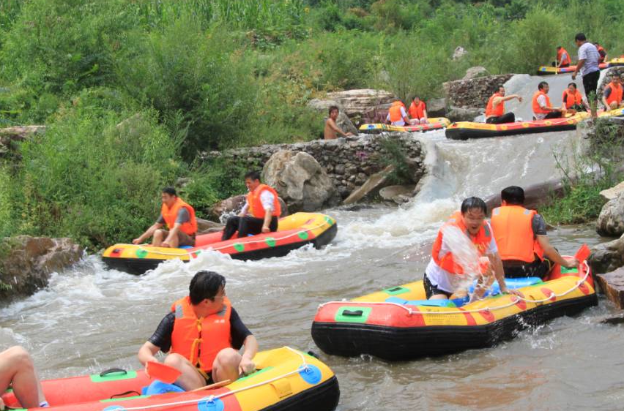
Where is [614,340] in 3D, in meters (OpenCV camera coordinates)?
(2.50, 1.12, 7.04)

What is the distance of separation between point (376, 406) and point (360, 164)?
1010cm

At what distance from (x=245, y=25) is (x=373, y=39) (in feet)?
14.4

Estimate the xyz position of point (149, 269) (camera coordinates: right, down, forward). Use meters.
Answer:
(-2.11, 0.83, 10.81)

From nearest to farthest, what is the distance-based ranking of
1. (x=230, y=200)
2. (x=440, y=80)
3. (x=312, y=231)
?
(x=312, y=231)
(x=230, y=200)
(x=440, y=80)

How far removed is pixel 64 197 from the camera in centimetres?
1247

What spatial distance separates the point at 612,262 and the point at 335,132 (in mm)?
8536

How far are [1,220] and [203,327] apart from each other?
5.16m

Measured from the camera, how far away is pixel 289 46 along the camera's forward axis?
24897mm

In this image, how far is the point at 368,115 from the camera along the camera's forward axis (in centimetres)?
2041

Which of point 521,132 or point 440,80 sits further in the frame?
point 440,80

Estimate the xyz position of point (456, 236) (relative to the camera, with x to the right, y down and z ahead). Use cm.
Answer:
(120, 26, 703)

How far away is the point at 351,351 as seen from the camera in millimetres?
6923

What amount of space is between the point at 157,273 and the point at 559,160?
7.47 m

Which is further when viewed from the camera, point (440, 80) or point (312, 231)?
point (440, 80)

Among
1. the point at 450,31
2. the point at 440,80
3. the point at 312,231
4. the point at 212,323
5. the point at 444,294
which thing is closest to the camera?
the point at 212,323

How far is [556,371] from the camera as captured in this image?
645 centimetres

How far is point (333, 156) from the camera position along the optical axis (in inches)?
626

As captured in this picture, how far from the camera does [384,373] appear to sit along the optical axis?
664cm

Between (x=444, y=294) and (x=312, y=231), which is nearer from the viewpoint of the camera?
(x=444, y=294)

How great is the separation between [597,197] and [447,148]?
4.18 metres

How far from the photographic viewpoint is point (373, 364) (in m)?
6.82

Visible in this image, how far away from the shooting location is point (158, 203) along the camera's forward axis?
42.2 feet
